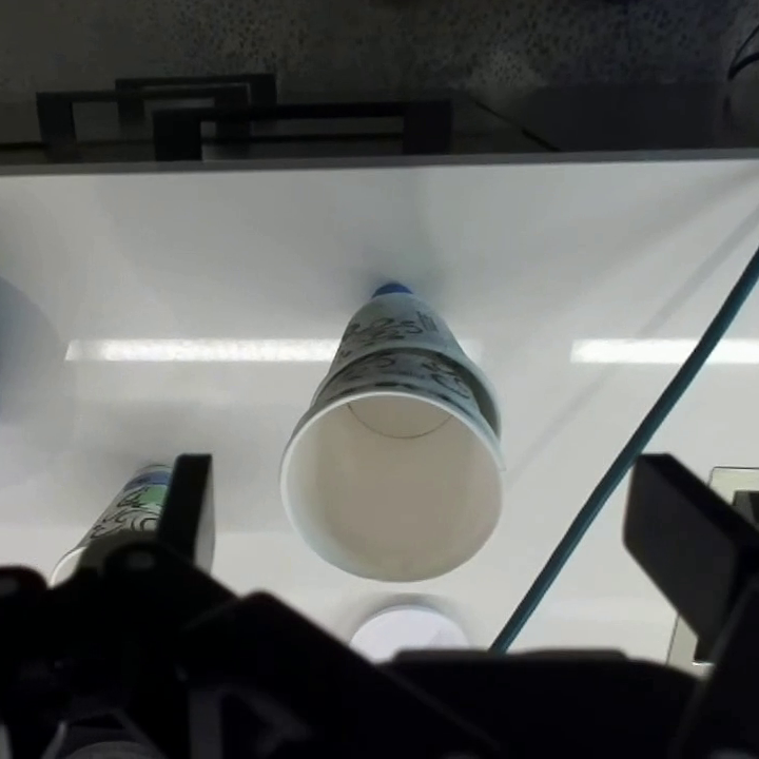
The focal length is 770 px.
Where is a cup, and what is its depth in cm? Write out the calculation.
Position in the image: (388, 470)
Opposite edges: (346, 570), (461, 350)
Size in pixels = √((461 − 346)² + (570 − 350)²) = 248 px
Real size ≈ 11.1 cm
Depth = focal length × real size / size in pixels = 770 × 11.1 / 248 = 34.5 cm
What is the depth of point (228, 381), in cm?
53.5
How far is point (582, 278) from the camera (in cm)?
48.7
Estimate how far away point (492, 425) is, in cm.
34.0
